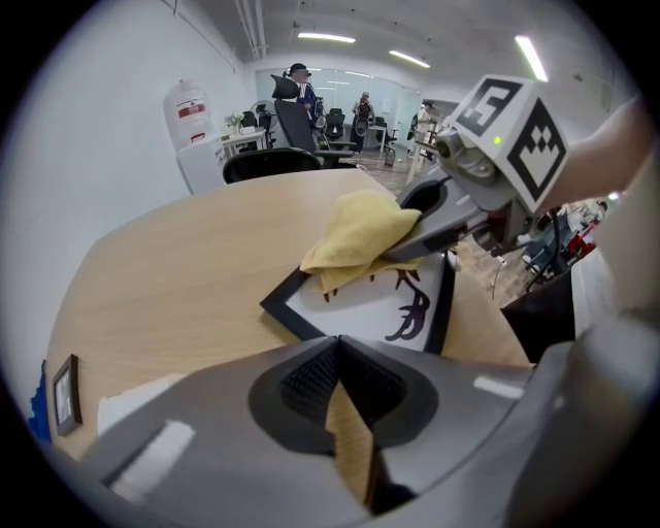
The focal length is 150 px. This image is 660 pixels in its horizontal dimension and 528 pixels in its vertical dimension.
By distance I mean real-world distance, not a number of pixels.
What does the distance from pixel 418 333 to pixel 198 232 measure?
1.091ft

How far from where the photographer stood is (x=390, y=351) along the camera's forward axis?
0.268 ft

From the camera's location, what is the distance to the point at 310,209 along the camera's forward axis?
9.87 inches

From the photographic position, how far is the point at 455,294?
0.515ft

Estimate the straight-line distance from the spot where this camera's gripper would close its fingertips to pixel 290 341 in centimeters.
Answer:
4.8

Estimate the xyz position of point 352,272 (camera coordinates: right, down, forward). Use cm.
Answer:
(1.9, 0.9, 14.5)

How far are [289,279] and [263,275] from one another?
0.037 m

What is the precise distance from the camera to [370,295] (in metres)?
0.147

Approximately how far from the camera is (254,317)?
5.25 inches

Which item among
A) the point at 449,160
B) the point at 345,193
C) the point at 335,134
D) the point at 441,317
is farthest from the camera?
the point at 335,134

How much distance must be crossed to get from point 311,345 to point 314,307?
0.144 ft

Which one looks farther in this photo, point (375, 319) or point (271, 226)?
point (271, 226)

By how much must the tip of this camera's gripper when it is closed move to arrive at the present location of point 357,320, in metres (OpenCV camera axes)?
(0.014, -0.004, 0.020)

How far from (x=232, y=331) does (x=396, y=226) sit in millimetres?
176

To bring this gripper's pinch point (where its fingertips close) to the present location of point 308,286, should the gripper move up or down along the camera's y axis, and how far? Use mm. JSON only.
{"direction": "up", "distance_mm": 31}

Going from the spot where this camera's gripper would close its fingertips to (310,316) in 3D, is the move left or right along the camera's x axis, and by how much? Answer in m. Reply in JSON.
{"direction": "left", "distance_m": 0.026}

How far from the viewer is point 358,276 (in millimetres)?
160

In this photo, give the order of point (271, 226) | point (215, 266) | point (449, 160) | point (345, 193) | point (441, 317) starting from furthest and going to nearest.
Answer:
point (345, 193) > point (271, 226) > point (215, 266) > point (441, 317) > point (449, 160)

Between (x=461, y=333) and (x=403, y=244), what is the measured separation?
0.379ft

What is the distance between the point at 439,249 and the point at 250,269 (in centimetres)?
19.9

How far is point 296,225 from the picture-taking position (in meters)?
0.223

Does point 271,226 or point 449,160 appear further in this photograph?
point 271,226

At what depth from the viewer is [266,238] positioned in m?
0.202

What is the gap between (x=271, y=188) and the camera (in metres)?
0.305

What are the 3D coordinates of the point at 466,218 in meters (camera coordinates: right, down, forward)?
(0.101, -0.034, 0.093)

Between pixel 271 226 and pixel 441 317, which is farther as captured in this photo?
pixel 271 226

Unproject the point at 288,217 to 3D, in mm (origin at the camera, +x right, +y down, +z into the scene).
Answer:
(-70, -74, 235)
